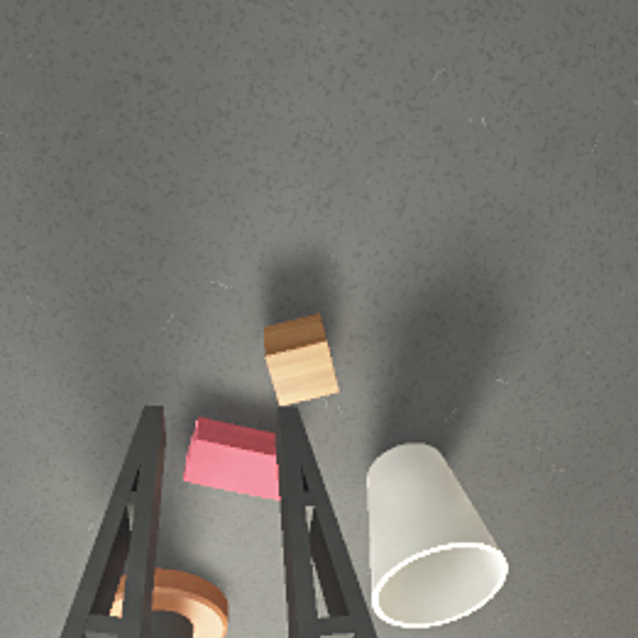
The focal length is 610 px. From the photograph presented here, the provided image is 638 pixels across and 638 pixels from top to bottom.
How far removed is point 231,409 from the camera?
1.095ft

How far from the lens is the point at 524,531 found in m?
0.413

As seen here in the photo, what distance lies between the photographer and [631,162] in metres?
0.295

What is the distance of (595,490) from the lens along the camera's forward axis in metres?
0.404

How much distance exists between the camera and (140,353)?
0.312m

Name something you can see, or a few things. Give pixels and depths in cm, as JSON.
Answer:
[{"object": "block", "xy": [233, 458], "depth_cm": 32.4}, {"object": "cube", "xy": [299, 360], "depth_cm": 28.9}, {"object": "cup", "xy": [424, 524], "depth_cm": 29.0}]

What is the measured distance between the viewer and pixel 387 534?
300mm

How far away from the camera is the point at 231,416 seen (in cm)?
33.6

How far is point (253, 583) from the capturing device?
40.6cm
